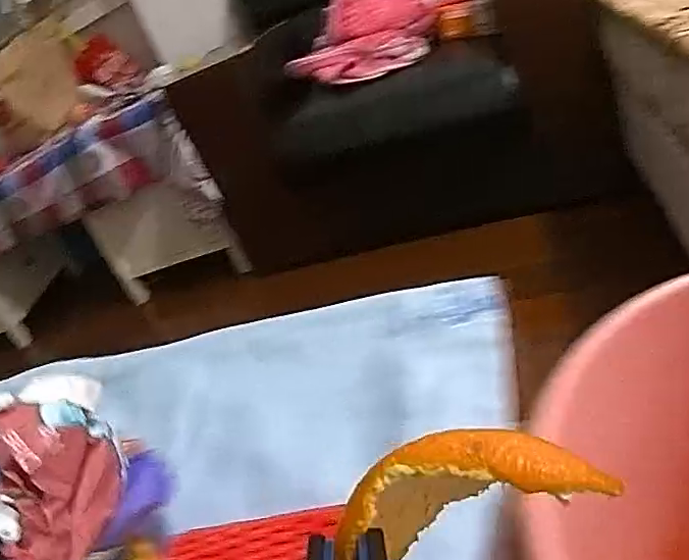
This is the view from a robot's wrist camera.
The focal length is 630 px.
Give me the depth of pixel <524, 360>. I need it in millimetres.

996 mm or so.

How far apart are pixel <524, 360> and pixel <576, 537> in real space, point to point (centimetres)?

82.6 cm

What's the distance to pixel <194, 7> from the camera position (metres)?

Estimated at 1.810 m.

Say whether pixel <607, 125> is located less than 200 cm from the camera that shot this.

yes

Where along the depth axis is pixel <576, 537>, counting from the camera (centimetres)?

It's 19.8 cm away.

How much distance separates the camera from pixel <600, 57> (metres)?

It's 1.128 m away.

